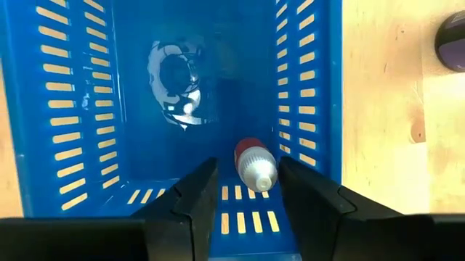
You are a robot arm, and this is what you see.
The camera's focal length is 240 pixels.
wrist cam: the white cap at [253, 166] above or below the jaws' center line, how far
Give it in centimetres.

0.8cm up.

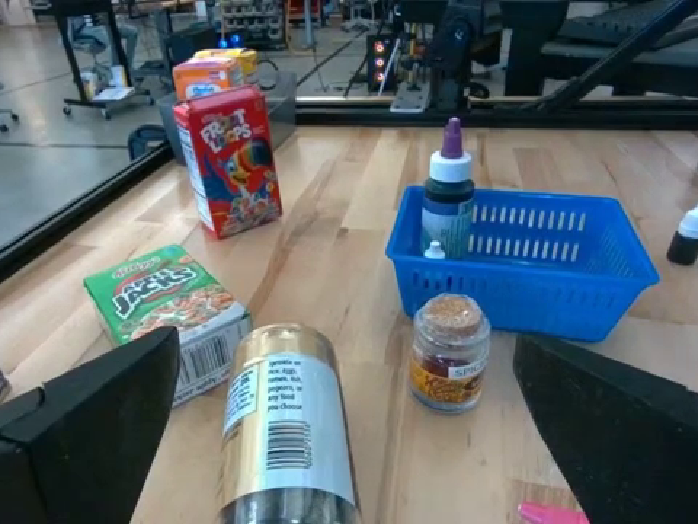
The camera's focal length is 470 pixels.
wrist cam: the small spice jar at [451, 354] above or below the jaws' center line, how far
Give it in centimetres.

8.9cm down.

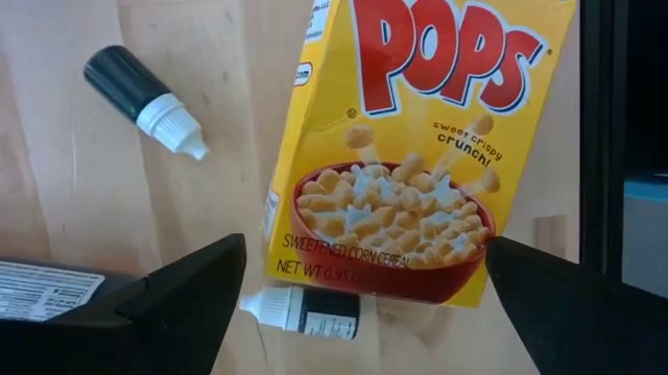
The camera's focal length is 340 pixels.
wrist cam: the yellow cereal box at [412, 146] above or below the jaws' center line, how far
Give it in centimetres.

3.3cm up.

